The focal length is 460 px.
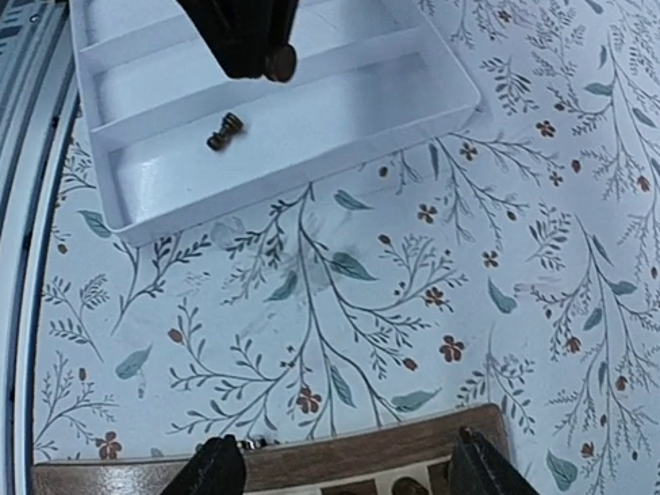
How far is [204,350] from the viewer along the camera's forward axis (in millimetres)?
273

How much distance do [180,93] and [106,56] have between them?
0.239 ft

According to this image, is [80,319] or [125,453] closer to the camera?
[125,453]

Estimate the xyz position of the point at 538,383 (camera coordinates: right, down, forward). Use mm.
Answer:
(140, 93, 280)

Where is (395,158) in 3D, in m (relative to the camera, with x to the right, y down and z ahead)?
(0.047, -0.063, 0.321)

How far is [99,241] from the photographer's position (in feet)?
0.944

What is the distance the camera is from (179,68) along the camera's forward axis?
0.329 m

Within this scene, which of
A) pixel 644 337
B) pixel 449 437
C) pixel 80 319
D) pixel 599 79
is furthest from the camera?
pixel 599 79

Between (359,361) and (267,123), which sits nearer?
(359,361)

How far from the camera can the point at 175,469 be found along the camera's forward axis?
0.229 meters

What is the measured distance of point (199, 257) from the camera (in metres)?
0.290

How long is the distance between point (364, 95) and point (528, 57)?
0.165 m

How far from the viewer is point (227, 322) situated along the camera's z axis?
0.280 m

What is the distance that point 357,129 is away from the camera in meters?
0.324

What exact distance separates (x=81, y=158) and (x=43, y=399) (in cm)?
17.4

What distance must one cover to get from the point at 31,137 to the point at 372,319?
11.60 inches

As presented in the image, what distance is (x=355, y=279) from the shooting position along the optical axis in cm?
29.4

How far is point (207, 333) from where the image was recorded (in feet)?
0.908

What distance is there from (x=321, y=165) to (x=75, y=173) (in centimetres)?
18.2

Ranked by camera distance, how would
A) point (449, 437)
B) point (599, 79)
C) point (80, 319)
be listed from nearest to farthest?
point (449, 437) → point (80, 319) → point (599, 79)

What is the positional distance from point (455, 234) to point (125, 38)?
28.7 centimetres

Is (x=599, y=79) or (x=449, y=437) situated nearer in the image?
(x=449, y=437)

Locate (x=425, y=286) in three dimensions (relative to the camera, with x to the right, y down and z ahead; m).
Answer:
(0.062, 0.025, 0.296)
